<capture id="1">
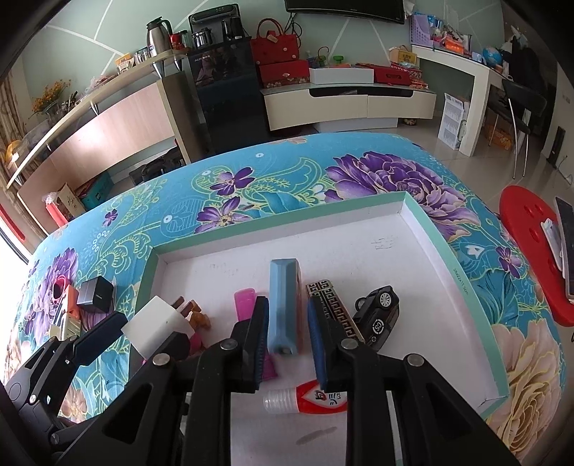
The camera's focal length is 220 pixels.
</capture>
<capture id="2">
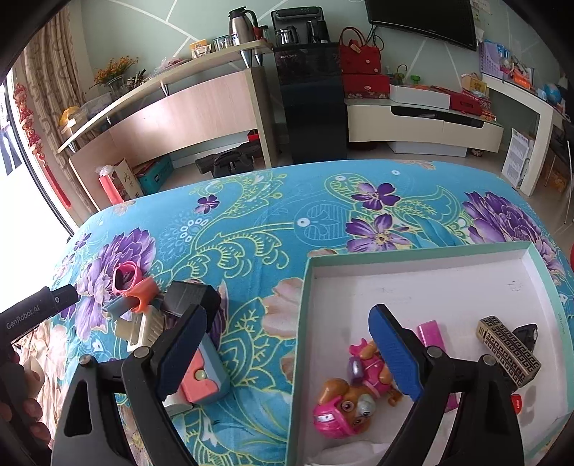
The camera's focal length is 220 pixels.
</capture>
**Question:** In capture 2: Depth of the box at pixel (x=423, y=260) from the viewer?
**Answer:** 17.9 centimetres

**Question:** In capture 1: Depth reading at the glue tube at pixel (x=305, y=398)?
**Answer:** 11.6 centimetres

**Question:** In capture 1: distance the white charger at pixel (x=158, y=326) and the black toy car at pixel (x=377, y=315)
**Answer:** 14.5 centimetres

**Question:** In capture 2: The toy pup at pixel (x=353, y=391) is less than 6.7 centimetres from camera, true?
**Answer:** No

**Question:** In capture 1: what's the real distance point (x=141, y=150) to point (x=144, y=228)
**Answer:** 129.3 centimetres

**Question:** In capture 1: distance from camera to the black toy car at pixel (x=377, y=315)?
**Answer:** 13.2 centimetres

